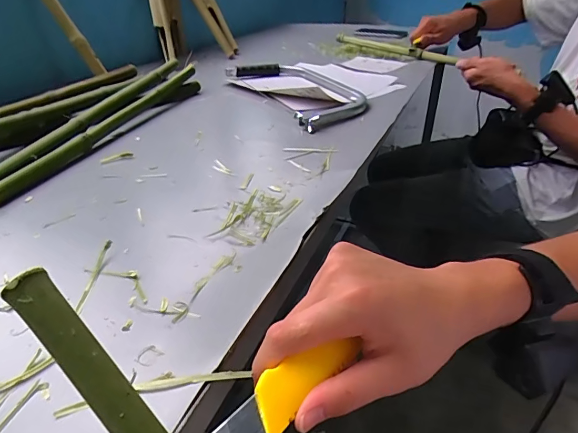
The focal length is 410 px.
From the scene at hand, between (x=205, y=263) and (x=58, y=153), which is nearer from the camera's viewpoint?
(x=205, y=263)

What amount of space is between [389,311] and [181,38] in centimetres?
103.9

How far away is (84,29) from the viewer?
2.885 ft

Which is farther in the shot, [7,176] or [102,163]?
[102,163]

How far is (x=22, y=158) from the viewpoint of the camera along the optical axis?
48.9 centimetres

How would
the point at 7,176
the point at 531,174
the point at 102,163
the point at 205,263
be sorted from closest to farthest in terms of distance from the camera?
the point at 205,263, the point at 7,176, the point at 102,163, the point at 531,174

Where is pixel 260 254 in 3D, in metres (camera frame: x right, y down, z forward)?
(-0.024, 0.032, 0.336)

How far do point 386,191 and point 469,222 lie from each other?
0.204 meters

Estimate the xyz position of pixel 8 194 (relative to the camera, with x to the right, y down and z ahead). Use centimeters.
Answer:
(-29.8, -2.3, 43.1)

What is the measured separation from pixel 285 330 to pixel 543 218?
2.864 feet

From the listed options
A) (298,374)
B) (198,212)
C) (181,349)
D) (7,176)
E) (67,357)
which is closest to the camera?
(67,357)

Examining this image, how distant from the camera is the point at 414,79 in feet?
2.580

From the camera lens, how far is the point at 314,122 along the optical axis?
0.578 metres

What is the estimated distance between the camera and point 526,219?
902 mm

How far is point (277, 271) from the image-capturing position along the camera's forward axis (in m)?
0.313

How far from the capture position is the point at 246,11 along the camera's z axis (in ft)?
4.651

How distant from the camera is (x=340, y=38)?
1029 millimetres

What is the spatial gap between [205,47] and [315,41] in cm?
32.1

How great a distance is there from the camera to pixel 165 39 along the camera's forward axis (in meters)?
0.948

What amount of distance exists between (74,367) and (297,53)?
1.114m

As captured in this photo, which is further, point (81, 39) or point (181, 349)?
point (81, 39)

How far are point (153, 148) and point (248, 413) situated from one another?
419 millimetres

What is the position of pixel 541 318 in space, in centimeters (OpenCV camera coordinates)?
(17.7, 7.2, 28.4)
